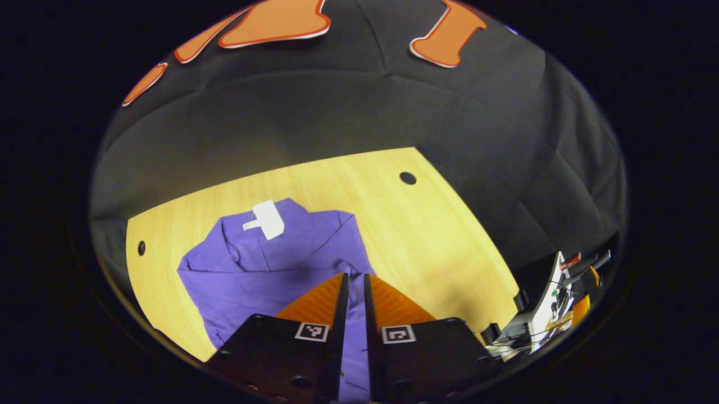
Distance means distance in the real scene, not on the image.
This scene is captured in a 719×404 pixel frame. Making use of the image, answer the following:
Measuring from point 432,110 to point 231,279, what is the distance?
0.625m

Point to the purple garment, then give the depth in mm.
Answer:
(264, 269), 288 mm

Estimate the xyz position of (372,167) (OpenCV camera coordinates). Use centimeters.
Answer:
(3.7, -12.7, 51.2)

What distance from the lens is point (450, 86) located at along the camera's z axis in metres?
0.280

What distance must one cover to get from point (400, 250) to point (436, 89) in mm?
417

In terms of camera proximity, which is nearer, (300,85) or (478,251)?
(300,85)

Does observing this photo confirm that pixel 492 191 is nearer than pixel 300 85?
No

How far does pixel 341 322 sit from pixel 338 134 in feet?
1.445

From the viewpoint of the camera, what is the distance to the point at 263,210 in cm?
35.8

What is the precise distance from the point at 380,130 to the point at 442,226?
329 mm

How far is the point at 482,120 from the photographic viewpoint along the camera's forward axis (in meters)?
0.369

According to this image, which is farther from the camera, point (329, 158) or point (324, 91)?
point (329, 158)

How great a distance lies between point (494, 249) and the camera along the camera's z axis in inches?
16.27

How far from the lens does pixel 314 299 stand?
95mm

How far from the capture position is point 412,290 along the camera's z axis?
0.318 metres

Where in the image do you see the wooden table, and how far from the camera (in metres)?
(444, 236), 0.405 metres

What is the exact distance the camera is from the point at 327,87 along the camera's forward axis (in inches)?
10.43

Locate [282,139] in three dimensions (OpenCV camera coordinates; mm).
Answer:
(-175, -170, 352)

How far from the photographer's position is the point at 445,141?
19.17 inches
